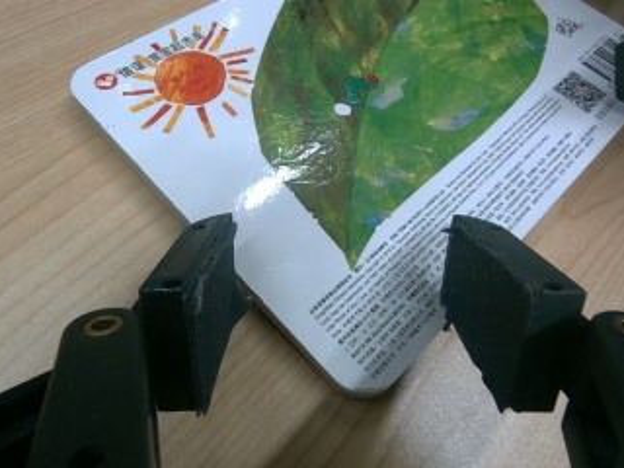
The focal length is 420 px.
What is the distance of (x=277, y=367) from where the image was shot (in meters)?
0.105

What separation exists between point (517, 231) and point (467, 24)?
0.266 ft

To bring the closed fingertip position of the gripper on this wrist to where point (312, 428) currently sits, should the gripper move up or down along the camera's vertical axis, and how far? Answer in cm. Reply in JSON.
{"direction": "down", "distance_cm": 3.8}

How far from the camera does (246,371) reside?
10.3 centimetres

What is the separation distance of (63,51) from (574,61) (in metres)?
0.184

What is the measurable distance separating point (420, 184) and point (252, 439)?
0.278 feet

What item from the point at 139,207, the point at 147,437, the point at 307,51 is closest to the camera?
the point at 147,437

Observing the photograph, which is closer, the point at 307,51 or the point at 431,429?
the point at 431,429

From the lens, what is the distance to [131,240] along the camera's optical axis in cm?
11.5

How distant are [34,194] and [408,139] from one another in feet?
0.368

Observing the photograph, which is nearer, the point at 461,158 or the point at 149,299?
the point at 149,299

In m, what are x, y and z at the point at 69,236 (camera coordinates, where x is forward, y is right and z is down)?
(0.113, -0.066, 0.001)

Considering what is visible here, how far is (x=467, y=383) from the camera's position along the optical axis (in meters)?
0.109

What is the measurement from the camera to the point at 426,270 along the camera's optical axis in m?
0.120

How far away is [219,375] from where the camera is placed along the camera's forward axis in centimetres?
10.2

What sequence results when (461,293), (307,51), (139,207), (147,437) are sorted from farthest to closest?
(307,51)
(139,207)
(461,293)
(147,437)

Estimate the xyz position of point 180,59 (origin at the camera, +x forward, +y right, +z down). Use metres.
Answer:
(0.137, -0.043, -0.057)

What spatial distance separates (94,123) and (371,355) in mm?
105

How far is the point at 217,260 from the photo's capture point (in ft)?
0.262

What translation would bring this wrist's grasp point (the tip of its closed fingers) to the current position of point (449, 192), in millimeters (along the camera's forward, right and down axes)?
(17, 35, -20)

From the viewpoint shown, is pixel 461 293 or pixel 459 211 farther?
pixel 459 211

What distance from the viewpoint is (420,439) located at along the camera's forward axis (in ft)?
0.332

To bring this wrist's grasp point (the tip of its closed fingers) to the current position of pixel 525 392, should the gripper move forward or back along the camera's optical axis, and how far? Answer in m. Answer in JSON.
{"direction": "back", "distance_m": 0.046}

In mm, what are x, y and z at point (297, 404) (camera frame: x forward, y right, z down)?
(101, -4, 41)

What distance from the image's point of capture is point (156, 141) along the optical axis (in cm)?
12.3

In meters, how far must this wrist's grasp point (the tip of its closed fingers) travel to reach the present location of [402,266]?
0.019
